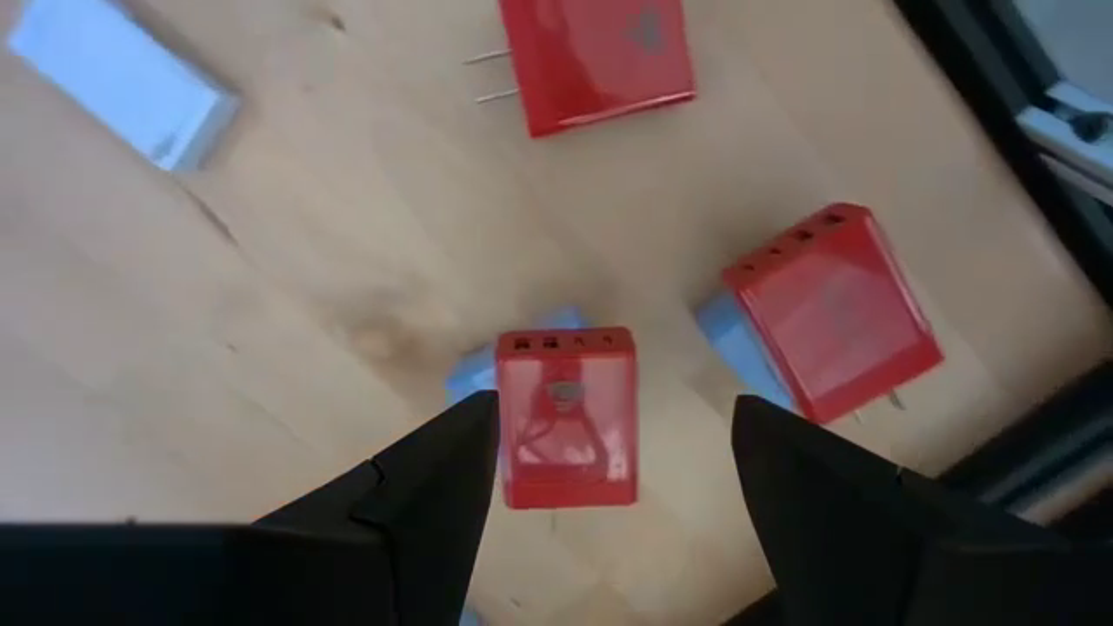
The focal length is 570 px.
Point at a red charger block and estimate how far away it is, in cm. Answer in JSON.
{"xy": [566, 418], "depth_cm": 18.1}
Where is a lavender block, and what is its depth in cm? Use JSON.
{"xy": [122, 79], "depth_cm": 18.9}
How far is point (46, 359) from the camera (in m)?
0.23
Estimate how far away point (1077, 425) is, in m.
0.23
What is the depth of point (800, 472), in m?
0.08
